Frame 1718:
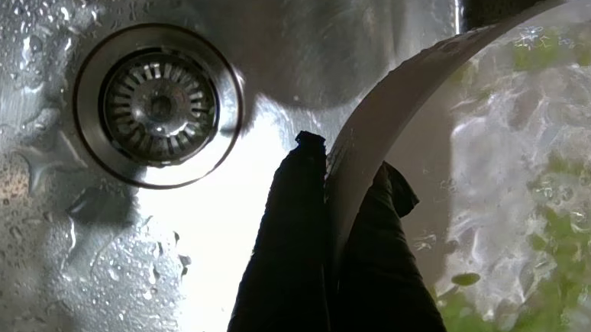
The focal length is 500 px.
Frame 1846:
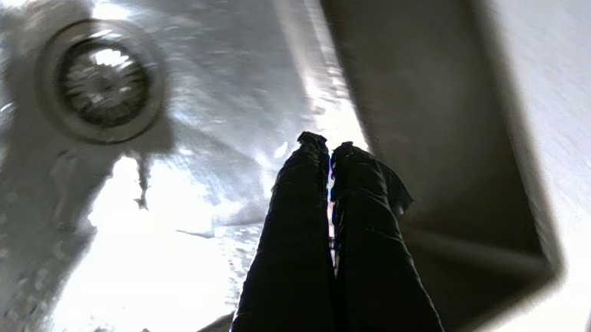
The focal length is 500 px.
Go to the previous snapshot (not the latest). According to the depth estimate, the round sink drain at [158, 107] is 37.4 centimetres from the camera.
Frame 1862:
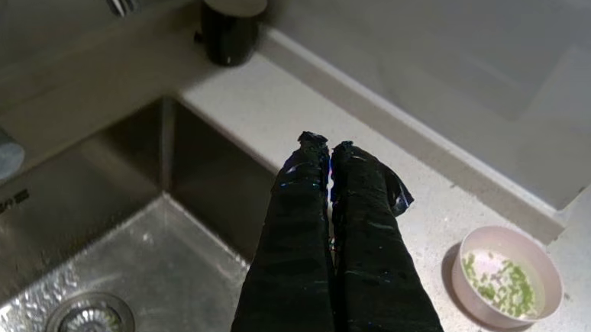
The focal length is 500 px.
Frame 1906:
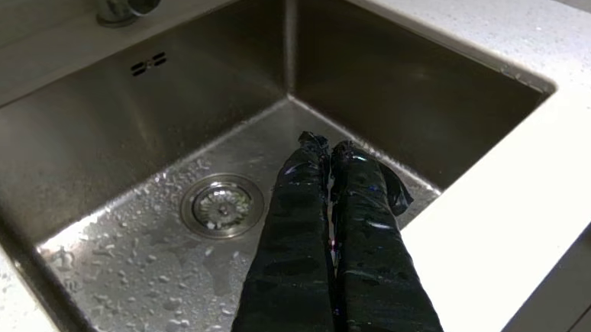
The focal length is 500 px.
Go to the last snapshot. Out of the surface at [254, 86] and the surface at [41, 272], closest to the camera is the surface at [41, 272].
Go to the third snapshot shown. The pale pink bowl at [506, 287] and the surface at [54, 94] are 61.9 centimetres apart.
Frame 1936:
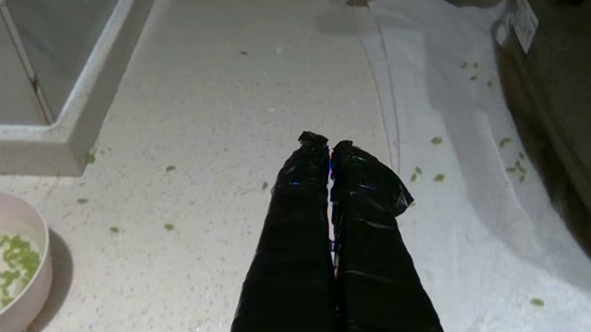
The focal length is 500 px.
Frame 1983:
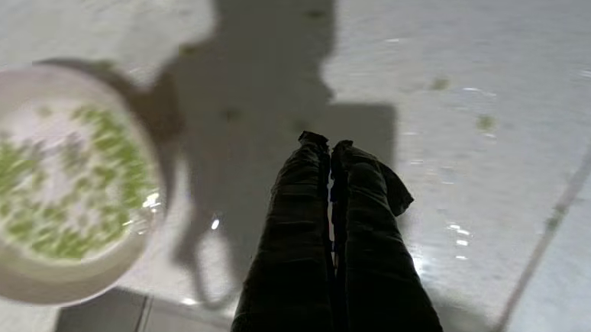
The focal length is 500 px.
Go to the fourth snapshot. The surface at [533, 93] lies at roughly 53.7 centimetres from the camera.
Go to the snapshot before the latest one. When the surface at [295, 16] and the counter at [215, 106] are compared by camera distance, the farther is the surface at [295, 16].
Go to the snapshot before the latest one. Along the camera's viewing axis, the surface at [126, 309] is 34.3 centimetres out.
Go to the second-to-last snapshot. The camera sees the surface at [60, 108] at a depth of 42.6 centimetres.
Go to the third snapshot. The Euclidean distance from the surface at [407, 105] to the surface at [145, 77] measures 37.1 centimetres.
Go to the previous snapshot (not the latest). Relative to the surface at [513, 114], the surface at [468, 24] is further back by 10.8 centimetres.
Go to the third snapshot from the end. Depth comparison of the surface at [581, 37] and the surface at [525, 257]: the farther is the surface at [581, 37].
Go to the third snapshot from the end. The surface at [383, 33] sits 64.0 centimetres from the camera.
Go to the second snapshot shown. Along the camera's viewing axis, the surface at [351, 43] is 52.1 centimetres out.
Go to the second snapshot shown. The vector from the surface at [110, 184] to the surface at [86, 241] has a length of 6.1 centimetres.
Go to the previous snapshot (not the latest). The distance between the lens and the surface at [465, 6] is 63.6 centimetres.
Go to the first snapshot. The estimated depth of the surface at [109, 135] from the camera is 36.8 centimetres.
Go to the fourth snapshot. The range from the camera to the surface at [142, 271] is 61.8 centimetres.
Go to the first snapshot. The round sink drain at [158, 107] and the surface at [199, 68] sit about 4.3 centimetres from each other.
